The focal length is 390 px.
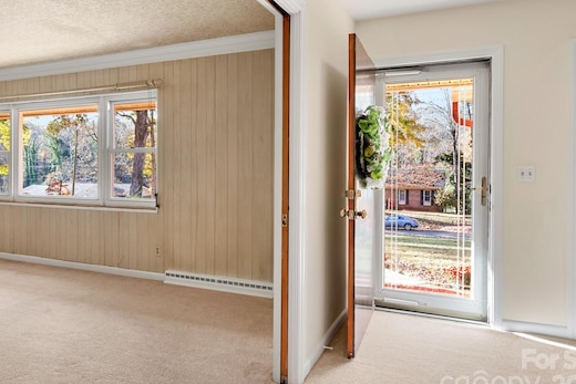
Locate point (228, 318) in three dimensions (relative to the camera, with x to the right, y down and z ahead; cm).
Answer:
(-48, 101, 314)

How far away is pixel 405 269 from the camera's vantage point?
3.40 m

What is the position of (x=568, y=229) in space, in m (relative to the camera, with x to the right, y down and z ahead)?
(1.99, 0.26, 2.79)

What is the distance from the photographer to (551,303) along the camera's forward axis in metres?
2.85

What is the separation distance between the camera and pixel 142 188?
4.27 m

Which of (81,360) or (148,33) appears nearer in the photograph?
(81,360)

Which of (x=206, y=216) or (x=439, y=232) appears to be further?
(x=206, y=216)

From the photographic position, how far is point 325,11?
8.32 ft

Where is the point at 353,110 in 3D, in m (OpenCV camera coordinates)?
(0.40, -0.51, 2.36)

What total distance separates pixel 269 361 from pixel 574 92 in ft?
9.10

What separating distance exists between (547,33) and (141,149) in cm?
383

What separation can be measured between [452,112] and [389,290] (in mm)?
1610

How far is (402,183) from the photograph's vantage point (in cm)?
336

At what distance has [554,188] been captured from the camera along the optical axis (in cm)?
281

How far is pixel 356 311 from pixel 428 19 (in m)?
2.32

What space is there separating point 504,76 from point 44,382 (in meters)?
3.60

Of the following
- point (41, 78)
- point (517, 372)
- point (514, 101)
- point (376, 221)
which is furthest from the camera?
point (41, 78)

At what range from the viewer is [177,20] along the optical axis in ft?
10.4

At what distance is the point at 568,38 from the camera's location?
2.72 m

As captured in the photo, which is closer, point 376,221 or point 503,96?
point 503,96

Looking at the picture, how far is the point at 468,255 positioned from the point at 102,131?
3969mm

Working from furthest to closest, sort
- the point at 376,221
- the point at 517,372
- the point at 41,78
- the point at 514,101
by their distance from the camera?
the point at 41,78 > the point at 376,221 > the point at 514,101 > the point at 517,372

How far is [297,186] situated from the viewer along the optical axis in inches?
85.0
